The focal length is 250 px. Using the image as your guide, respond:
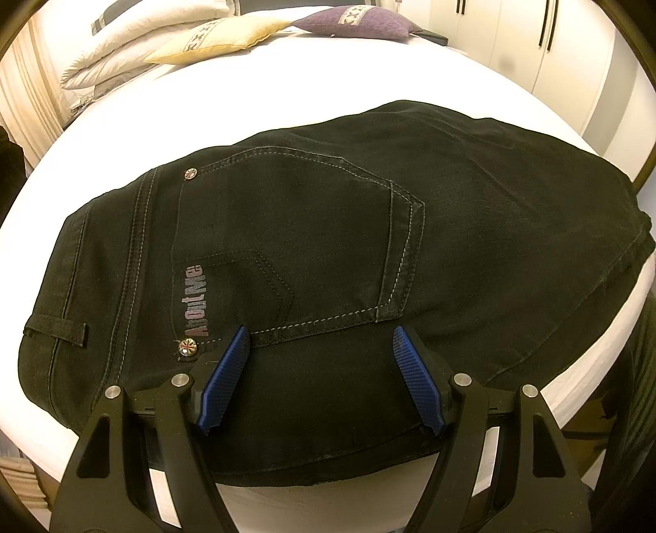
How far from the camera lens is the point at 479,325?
12.3 cm

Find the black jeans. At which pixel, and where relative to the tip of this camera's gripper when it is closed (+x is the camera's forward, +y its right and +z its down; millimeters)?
(328,254), offset (7, 5, -44)

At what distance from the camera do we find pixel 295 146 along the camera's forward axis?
16.0 centimetres

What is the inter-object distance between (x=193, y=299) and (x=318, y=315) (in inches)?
2.76

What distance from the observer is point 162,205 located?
15.5 cm

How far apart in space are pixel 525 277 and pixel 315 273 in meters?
0.137

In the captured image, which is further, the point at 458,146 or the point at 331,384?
the point at 458,146

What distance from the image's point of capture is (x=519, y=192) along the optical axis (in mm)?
146

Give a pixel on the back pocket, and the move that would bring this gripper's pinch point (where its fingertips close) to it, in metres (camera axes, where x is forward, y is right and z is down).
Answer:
(295, 242), offset (0.010, -0.013, -0.051)

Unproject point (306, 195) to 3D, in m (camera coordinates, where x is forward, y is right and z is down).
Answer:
(0.149, -0.008, -0.045)

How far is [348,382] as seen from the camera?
11.3 cm

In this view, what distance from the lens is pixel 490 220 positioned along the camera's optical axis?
0.135 metres

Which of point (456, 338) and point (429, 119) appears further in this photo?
point (429, 119)

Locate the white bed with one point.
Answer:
(286, 94)

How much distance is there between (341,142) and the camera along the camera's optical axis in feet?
0.537

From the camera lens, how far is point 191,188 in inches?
6.20

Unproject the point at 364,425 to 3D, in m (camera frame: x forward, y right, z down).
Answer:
(0.103, 0.021, 0.073)

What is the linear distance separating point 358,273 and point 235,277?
6.6cm

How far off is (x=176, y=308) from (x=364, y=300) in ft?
0.347
